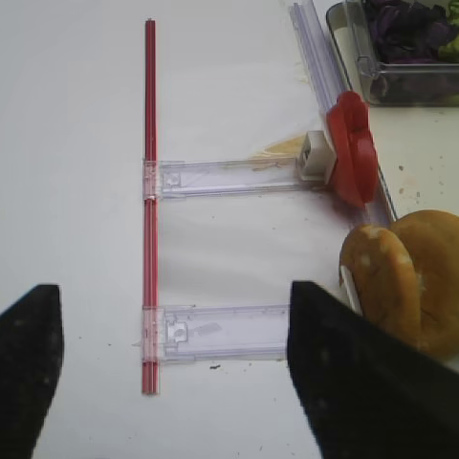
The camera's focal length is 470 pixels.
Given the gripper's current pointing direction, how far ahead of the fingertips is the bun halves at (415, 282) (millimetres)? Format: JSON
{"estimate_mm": 112}
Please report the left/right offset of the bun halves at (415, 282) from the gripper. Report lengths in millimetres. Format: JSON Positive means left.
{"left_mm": -128}
